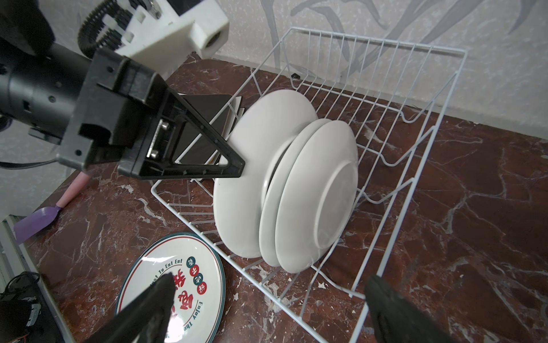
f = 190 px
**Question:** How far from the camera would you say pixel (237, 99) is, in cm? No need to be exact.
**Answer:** 49

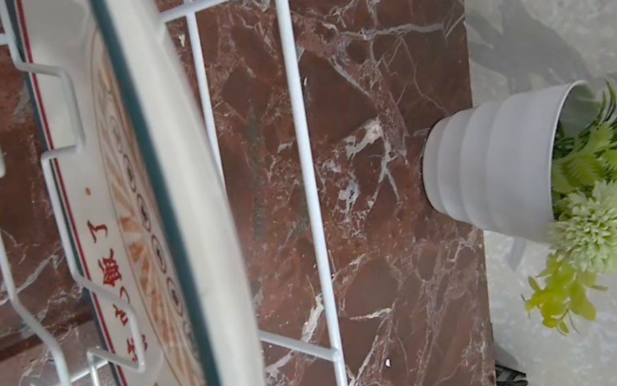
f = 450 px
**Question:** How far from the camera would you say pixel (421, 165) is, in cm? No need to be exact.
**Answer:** 45

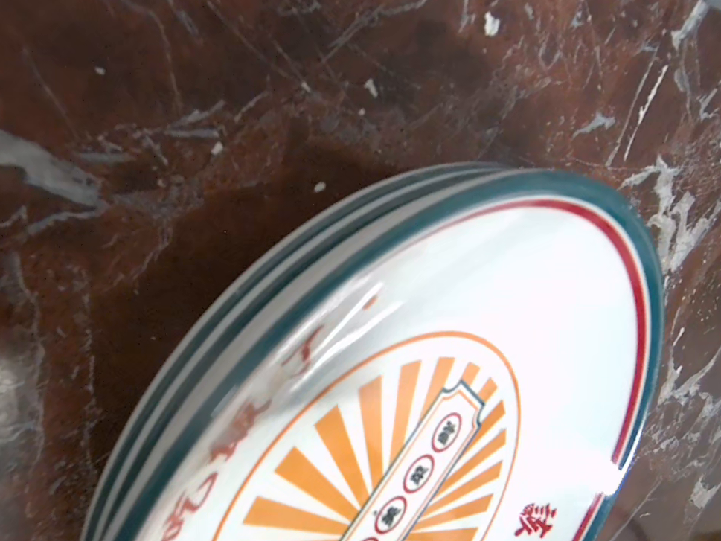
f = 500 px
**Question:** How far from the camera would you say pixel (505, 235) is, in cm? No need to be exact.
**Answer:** 13

